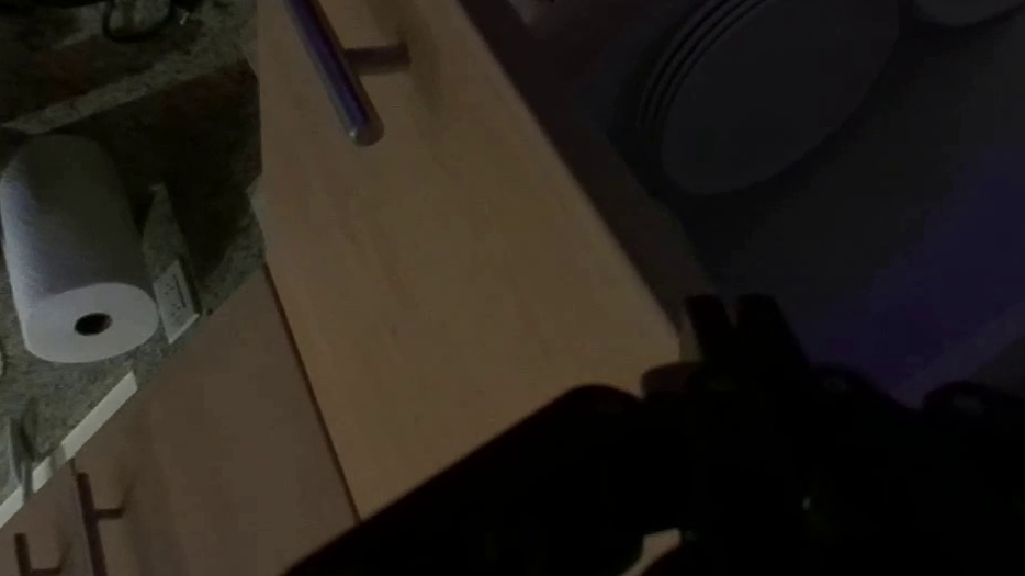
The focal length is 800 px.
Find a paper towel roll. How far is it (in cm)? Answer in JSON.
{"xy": [70, 241], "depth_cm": 100.7}
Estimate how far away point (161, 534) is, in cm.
63.1
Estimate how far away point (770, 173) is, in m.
0.718
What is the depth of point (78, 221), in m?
1.028
